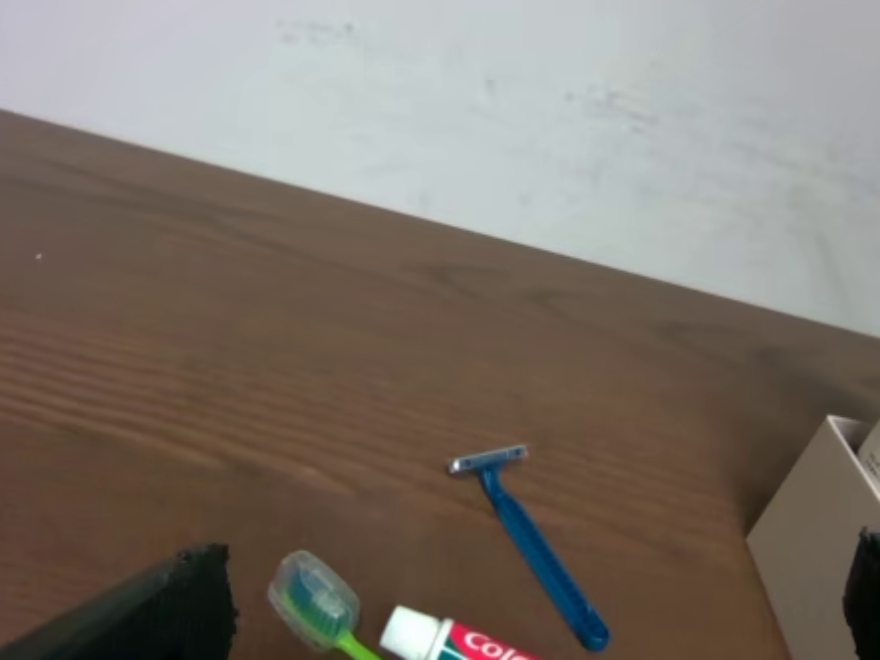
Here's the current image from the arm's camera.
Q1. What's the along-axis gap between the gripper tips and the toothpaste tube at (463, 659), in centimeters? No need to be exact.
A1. ~9 cm

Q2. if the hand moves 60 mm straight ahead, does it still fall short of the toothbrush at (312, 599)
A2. yes

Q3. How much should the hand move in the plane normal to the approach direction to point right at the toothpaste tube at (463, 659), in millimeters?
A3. 23 mm left, 140 mm down

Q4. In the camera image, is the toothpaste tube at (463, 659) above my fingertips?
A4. no

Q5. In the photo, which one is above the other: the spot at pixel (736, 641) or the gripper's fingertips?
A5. the gripper's fingertips

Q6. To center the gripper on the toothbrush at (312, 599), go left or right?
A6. left

